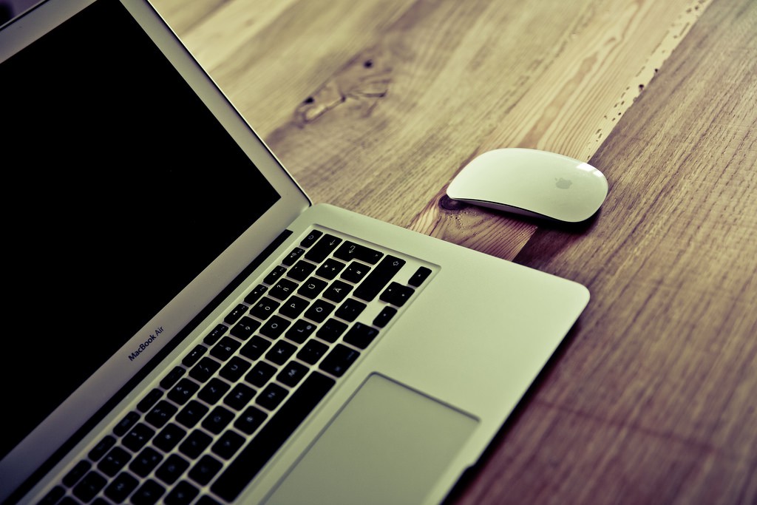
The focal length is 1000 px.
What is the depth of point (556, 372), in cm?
60.3
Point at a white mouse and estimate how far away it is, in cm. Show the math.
Location: (531, 184)
Endpoints: (454, 178), (605, 191)
Apparent size = sqrt((605 - 454)^2 + (191 - 178)^2) = 152 px
Real size ≈ 10.4 cm
Depth = focal length * real size / apparent size = 1000 * 10.4 / 152 = 68.4 cm
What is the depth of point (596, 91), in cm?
77.2
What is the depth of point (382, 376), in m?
0.612
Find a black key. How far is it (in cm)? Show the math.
Location: (378, 278)
Endpoints: (358, 297), (399, 258)
Apparent size = sqrt((399 - 358)^2 + (297 - 258)^2) = 57 px
Real size ≈ 3.8 cm
Depth = focal length * real size / apparent size = 1000 * 3.8 / 57 = 66.7 cm
